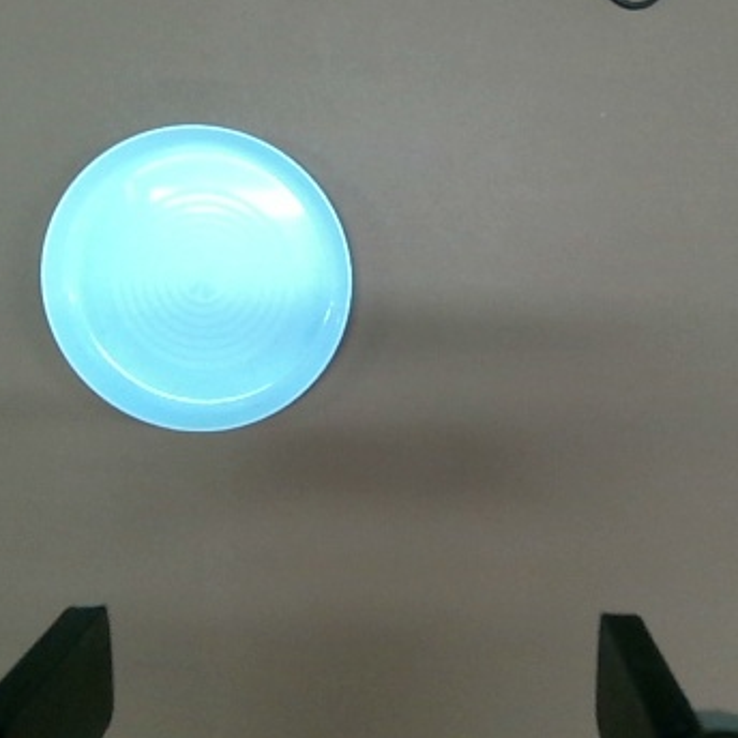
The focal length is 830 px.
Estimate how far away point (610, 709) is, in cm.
13.9
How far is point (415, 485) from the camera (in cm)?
54.6
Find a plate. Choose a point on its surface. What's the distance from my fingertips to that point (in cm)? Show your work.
Where the fingertips would meet: pixel (362, 633), depth ≈ 16.4 cm
Plate: pixel (194, 262), depth ≈ 51.2 cm
Forward = object depth − fingertip depth = 51.2 − 16.4 = 34.8 cm
Right of the fingertips ≈ -12.7 cm
Down from the fingertips ≈ -10.2 cm
Total distance = √(forward² + right² + down²) = √(34.8² + (-12.7)² + (-10.2)²) = 38.4 cm
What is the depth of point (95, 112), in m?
0.502
